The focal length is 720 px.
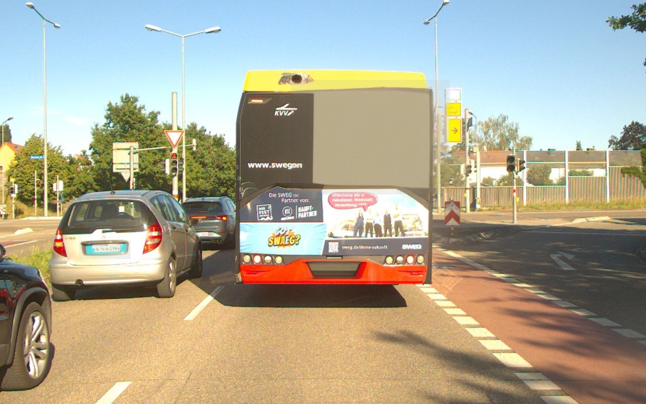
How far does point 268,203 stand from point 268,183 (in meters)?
0.25

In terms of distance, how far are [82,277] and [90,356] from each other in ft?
11.7

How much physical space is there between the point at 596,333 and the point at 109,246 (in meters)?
6.68

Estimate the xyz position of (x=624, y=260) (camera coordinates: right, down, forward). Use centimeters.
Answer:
(726, 133, 1708)

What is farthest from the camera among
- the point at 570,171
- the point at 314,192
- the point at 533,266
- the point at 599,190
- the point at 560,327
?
the point at 570,171

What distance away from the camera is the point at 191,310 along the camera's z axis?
9540mm

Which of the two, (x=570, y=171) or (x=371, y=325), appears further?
(x=570, y=171)

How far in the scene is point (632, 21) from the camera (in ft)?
47.3

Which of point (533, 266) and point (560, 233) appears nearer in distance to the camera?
point (533, 266)

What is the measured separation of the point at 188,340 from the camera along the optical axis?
7584mm

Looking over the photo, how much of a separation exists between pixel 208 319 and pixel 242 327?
2.18 feet

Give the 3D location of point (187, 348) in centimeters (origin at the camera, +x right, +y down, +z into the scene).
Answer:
(-136, 140, 721)

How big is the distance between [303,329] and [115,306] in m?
3.35

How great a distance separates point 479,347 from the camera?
7305 millimetres

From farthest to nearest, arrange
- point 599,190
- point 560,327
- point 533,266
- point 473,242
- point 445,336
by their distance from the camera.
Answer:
point 599,190, point 473,242, point 533,266, point 560,327, point 445,336

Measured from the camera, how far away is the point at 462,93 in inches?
1190

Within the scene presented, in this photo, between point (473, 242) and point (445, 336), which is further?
point (473, 242)

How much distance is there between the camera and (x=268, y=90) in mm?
9083

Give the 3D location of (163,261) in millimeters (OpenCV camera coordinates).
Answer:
(-2322, 823, 10456)

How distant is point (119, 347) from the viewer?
292 inches

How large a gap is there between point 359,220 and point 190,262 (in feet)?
13.7

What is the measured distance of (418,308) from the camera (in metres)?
9.72

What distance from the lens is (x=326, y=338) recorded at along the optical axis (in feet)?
25.1
